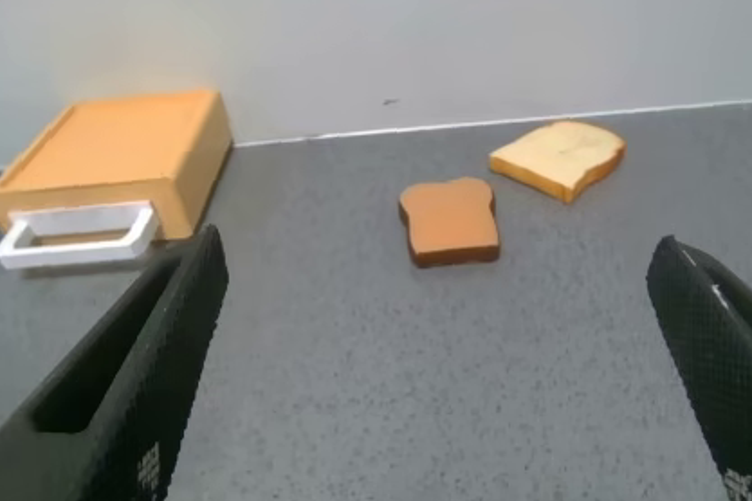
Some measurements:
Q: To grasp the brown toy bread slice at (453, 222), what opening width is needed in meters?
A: 0.083
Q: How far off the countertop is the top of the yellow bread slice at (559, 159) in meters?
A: 0.021
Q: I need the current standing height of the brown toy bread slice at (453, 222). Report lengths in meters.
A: 0.024
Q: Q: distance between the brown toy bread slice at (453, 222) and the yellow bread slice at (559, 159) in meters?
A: 0.162
